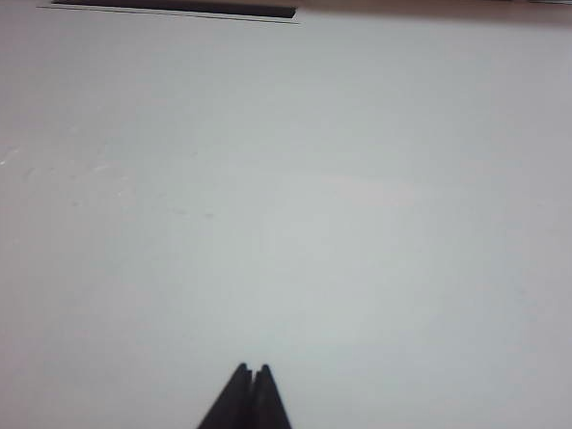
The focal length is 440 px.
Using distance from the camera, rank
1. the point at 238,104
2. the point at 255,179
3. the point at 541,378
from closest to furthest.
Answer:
1. the point at 541,378
2. the point at 255,179
3. the point at 238,104

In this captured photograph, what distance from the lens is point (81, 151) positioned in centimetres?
36.6

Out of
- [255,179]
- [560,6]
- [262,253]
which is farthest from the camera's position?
[560,6]

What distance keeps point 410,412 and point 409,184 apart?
17.3 centimetres

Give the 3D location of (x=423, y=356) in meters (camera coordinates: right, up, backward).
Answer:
(0.070, -0.071, -0.221)

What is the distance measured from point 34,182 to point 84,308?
0.454 feet

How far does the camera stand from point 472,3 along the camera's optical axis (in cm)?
65.6

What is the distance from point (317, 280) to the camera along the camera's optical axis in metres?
0.259

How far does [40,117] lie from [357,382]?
37.1cm

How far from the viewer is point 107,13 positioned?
63.5 cm

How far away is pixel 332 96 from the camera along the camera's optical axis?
1.426ft

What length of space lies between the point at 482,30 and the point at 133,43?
447mm

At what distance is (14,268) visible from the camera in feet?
0.888

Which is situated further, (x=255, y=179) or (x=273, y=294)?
(x=255, y=179)

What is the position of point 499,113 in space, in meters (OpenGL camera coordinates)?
(0.198, 0.094, -0.405)

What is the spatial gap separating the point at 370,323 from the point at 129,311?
132 millimetres

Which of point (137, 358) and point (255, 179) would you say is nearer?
point (137, 358)

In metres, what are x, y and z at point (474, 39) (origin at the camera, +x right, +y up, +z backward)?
(0.236, 0.220, -0.547)

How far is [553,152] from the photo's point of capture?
13.99 inches

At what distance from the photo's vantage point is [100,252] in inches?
10.99

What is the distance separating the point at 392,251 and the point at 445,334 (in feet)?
0.205

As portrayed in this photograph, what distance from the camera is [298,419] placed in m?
0.199

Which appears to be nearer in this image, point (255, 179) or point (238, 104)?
point (255, 179)
